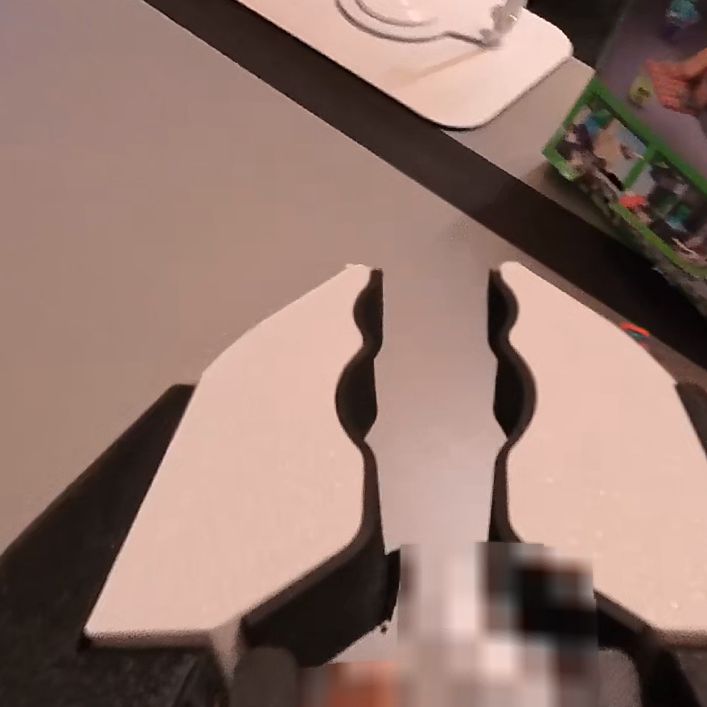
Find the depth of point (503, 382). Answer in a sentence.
It's 10.3 centimeters away.
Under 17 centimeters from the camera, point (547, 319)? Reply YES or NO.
YES
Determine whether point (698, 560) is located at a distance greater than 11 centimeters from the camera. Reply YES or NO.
NO
